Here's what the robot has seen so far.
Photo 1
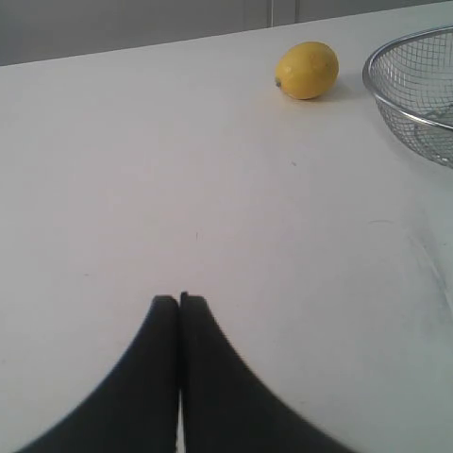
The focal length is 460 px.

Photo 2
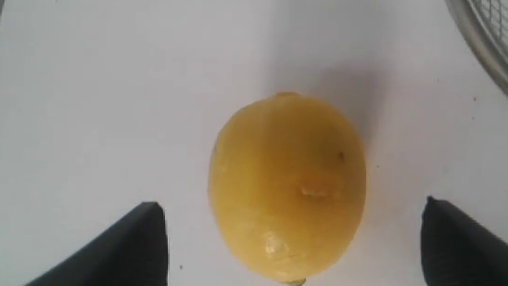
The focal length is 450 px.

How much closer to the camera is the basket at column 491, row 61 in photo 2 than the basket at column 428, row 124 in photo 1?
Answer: 20.1 cm
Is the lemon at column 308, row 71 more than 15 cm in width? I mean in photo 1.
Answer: nope
